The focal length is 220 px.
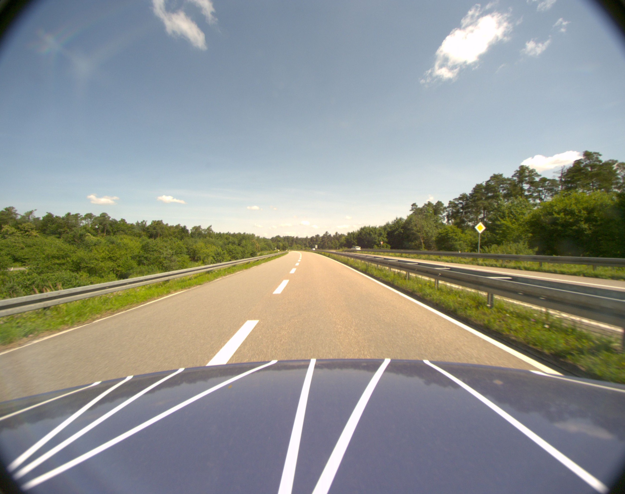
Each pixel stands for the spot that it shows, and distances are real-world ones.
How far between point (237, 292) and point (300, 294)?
2.69 m

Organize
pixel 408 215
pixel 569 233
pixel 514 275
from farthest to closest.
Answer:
pixel 408 215 > pixel 569 233 > pixel 514 275

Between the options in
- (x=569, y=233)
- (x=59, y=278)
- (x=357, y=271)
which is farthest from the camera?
(x=569, y=233)

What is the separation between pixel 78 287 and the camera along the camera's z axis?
66.7 feet

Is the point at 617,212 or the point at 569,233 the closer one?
the point at 617,212

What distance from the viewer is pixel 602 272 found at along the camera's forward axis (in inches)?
334

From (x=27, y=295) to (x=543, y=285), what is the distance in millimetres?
35197

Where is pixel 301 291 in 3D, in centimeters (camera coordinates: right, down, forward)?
(-47, 160, 843)

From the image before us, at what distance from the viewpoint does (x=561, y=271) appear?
955 centimetres

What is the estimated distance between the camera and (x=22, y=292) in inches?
702

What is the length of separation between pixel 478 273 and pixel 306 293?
933 centimetres

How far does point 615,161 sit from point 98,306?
260 feet

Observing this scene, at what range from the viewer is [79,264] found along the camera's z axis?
35.8 meters

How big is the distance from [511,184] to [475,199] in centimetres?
1110

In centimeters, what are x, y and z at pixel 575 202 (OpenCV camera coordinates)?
(2877, -512, 2408)

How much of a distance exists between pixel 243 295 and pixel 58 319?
4.48 m

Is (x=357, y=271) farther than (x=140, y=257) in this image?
No

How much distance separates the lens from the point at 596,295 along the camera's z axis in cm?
616

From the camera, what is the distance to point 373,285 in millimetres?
9152

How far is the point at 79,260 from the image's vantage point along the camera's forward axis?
3531 cm

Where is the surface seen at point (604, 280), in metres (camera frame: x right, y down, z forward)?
(10.46, 1.11, 7.89)

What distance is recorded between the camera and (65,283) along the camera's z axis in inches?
771

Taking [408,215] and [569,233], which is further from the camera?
[408,215]
